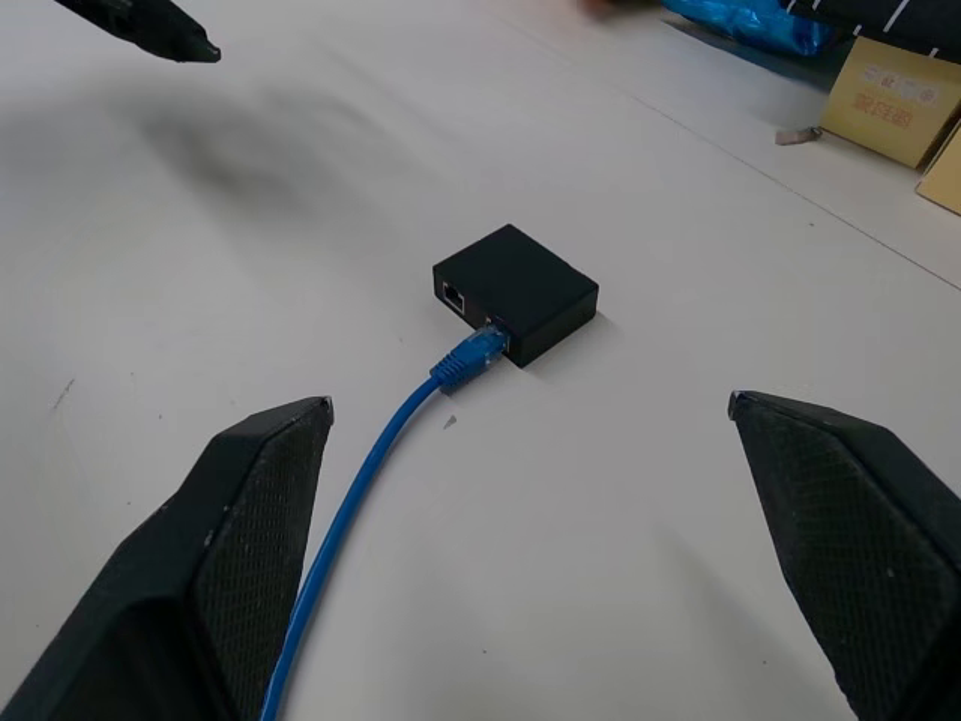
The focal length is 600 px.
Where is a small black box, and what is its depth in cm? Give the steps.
Location: (505, 281)
Opposite edges: (466, 247), (568, 334)
Span in pixels = √((568 − 466)² + (334 − 247)²) = 134 px
Actual span ≈ 5.7 cm
Distance = focal length × actual span ÷ span in pixels = 600 × 5.7 ÷ 134 = 25.5 cm
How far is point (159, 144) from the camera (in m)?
0.335
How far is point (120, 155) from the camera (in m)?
0.328
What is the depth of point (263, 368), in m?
0.234
